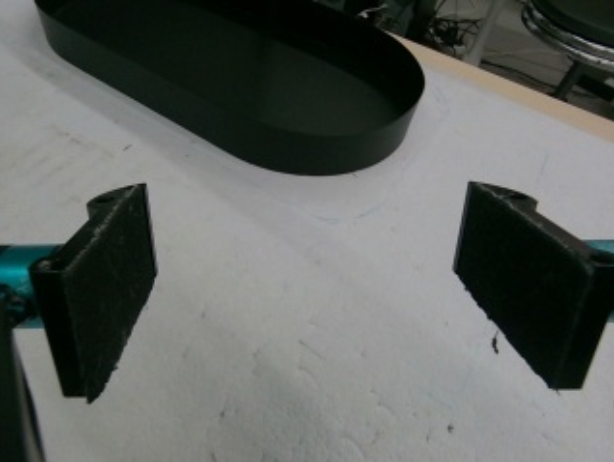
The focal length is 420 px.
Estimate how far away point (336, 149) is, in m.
0.225
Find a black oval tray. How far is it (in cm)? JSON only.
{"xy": [271, 72], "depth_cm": 30.4}
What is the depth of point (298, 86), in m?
0.295
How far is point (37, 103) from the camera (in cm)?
25.8
